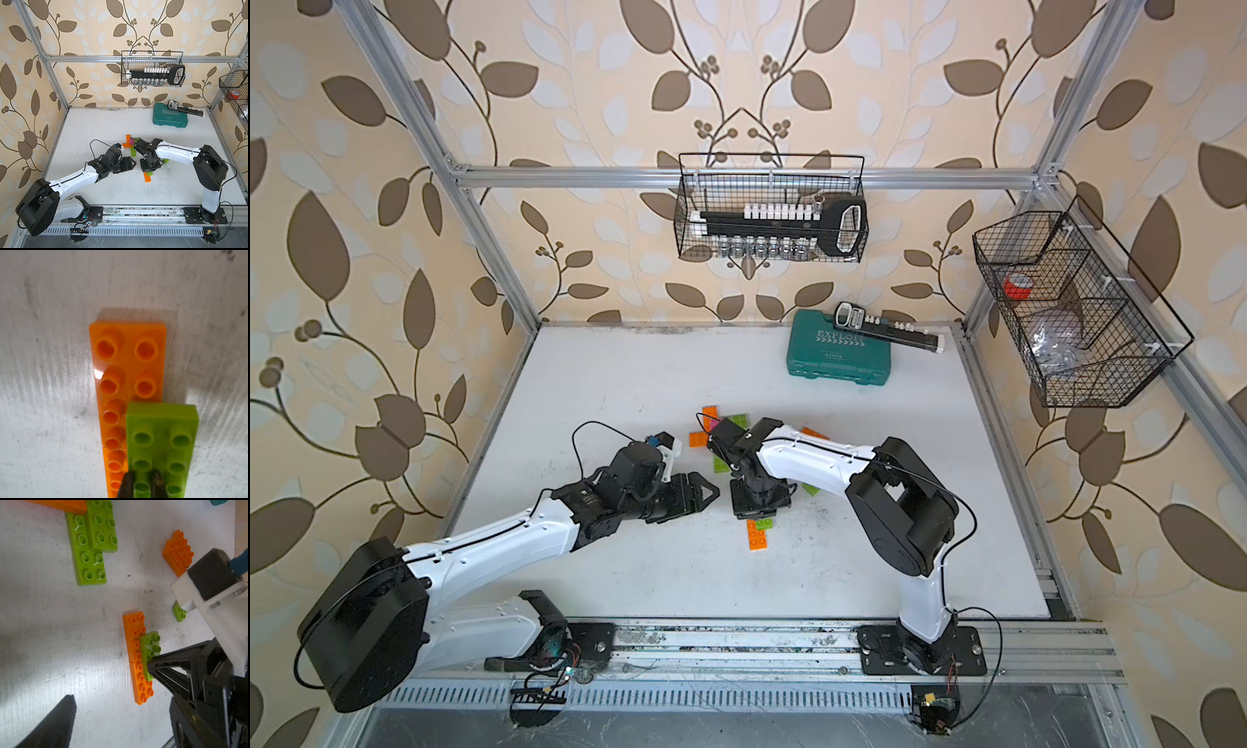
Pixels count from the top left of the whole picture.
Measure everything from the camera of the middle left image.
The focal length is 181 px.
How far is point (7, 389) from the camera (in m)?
0.100
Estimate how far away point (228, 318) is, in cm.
8.3
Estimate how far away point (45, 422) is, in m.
0.110
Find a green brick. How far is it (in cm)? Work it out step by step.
Location: (162, 435)
Endpoints: (128, 455), (191, 458)
Size in the image = sqrt((191 - 128)^2 + (458 - 455)^2) = 63 px
Actual size: about 3.1 cm
Depth = focal length * actual size / size in the image = 181 * 3.1 / 63 = 8.9 cm
